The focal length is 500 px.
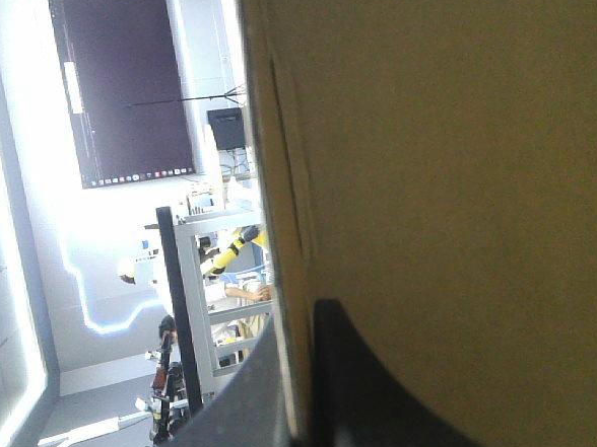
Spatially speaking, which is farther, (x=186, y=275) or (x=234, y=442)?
(x=186, y=275)

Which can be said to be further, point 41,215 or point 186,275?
point 41,215

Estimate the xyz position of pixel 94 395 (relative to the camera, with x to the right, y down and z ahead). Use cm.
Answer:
(-184.3, 156.3, 467.1)

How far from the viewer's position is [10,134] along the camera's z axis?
4.308 meters

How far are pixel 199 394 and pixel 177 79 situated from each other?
341.3cm

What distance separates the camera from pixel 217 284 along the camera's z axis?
359.0 centimetres

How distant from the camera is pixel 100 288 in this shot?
4.707 m

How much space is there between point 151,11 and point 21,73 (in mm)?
1210

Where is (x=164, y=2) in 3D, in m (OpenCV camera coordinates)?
(-1.166, -1.940, 4.371)

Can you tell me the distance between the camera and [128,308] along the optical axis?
15.726 ft

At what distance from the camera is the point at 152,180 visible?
4.641m

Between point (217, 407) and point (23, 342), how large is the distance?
4921 millimetres

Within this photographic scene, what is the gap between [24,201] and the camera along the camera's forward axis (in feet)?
14.481

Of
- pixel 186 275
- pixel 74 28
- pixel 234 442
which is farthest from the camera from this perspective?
pixel 74 28

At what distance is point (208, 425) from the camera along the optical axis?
0.071 m

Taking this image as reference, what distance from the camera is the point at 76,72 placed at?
4305 mm

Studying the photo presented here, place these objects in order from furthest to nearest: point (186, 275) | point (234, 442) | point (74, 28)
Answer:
point (74, 28), point (186, 275), point (234, 442)

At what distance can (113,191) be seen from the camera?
4.584 meters

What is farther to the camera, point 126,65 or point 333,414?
point 126,65

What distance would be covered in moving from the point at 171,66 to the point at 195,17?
0.487 meters

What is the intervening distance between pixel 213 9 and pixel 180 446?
488.5cm

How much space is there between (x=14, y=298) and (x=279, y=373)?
189.55 inches

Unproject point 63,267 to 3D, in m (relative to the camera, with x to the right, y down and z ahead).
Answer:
(-2.121, 0.392, 4.609)
